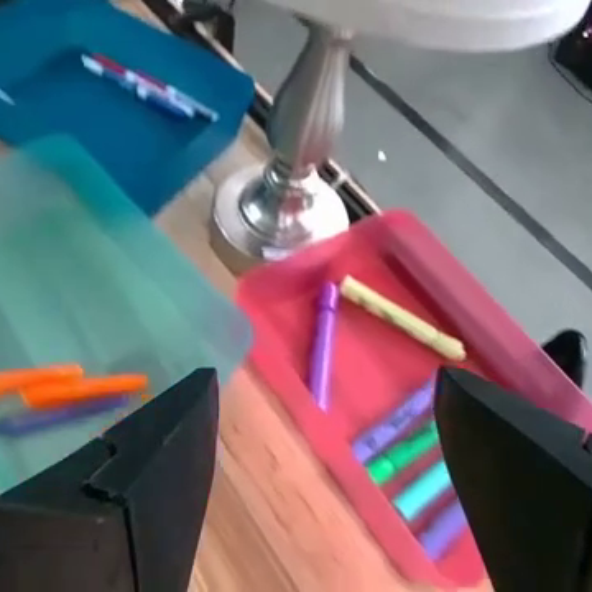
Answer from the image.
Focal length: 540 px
If you covered the half of the photo that does show the part of the pink plastic bin at [388, 252], which half would stay visible, right or left? left
Which side of centre would the pink plastic bin at [388, 252] appear on in a copy of this photo wrongly mirrored left-to-right once, right or left? left
